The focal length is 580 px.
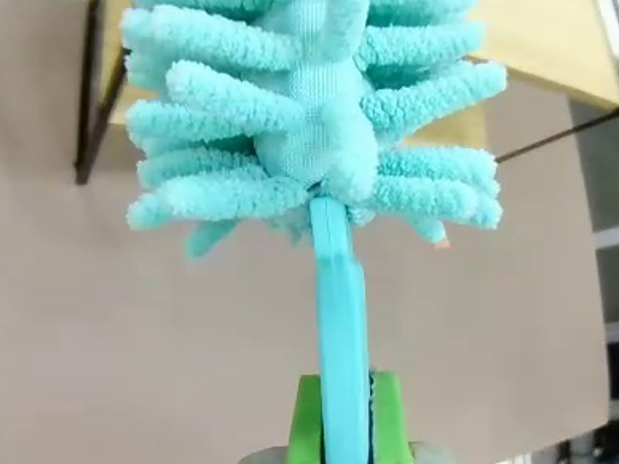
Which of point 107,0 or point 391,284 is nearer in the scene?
point 107,0

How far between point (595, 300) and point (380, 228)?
0.453 m

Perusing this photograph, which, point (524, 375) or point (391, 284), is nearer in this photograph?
point (391, 284)

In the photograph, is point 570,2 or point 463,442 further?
point 463,442

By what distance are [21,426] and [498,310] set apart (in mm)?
623

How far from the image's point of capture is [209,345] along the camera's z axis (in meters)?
0.589

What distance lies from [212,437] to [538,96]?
29.77 inches

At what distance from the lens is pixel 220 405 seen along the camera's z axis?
58.0 cm

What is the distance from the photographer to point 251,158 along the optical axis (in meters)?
0.111

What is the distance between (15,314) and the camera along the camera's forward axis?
50.4 centimetres

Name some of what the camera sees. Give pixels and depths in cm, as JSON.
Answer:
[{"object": "teal fluffy duster", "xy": [313, 45], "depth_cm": 10.0}]

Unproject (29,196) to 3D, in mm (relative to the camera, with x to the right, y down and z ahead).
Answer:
(-279, -37, 533)

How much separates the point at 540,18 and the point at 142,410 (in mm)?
507

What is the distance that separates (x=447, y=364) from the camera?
0.723m

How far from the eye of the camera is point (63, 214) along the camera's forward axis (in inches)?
21.45

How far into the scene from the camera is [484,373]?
74.8 cm

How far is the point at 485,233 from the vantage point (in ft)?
2.616

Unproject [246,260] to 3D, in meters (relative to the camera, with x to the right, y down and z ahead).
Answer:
(-0.068, 0.031, 0.626)
